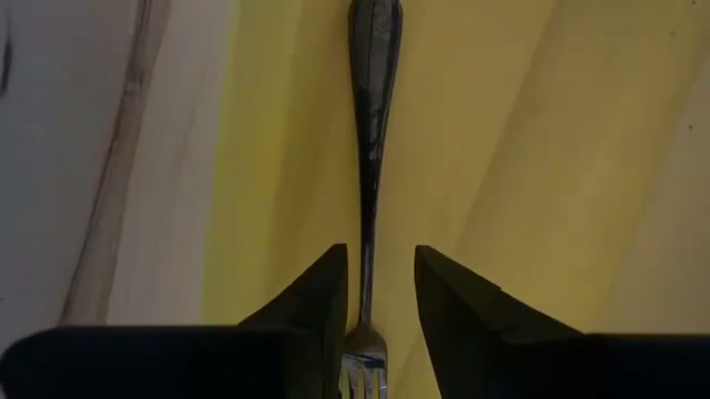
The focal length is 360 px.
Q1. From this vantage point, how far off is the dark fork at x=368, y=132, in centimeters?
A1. The estimated depth of the dark fork at x=368, y=132 from the camera is 14.0 centimeters.

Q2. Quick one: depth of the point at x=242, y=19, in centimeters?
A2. The camera sees the point at x=242, y=19 at a depth of 13.1 centimeters.

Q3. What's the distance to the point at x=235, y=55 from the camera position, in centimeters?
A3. The camera sees the point at x=235, y=55 at a depth of 13.4 centimeters.

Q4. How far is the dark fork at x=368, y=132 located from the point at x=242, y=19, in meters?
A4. The segment joining the dark fork at x=368, y=132 and the point at x=242, y=19 has a length of 0.062 meters.

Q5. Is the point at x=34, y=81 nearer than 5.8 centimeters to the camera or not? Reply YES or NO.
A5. NO.

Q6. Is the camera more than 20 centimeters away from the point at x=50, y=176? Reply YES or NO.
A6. NO.

